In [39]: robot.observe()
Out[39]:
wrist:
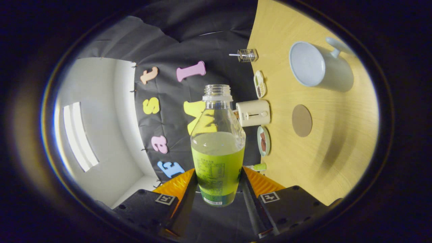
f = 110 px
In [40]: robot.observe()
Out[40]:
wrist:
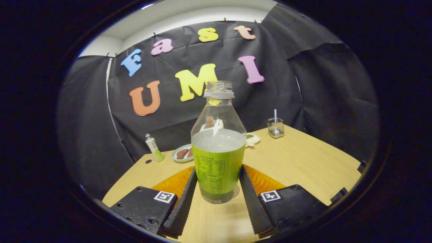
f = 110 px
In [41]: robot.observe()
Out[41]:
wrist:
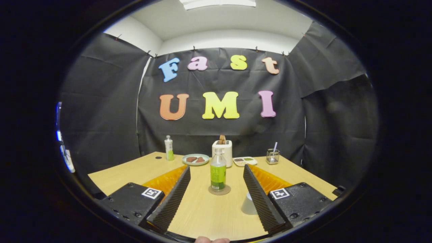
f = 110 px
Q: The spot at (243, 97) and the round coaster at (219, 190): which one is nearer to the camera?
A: the round coaster at (219, 190)
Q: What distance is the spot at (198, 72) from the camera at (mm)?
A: roughly 974 mm
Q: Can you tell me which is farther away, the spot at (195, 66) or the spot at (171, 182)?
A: the spot at (195, 66)
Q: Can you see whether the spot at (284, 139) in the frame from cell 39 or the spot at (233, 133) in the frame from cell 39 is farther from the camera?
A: the spot at (284, 139) in the frame from cell 39
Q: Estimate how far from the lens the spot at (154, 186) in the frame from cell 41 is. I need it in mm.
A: roughly 75 mm
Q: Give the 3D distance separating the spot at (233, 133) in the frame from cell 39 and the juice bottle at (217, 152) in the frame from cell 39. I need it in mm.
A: roughly 25 mm
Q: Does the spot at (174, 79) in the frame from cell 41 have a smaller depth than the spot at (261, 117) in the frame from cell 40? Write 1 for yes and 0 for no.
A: 0
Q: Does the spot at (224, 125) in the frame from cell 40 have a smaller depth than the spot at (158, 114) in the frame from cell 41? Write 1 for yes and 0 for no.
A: 1
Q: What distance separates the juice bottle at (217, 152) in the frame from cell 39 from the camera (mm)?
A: roughly 95 mm
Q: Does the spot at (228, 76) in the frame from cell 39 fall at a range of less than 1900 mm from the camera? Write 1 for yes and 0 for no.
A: 1
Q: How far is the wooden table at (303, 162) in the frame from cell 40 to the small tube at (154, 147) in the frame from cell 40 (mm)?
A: roughly 745 mm
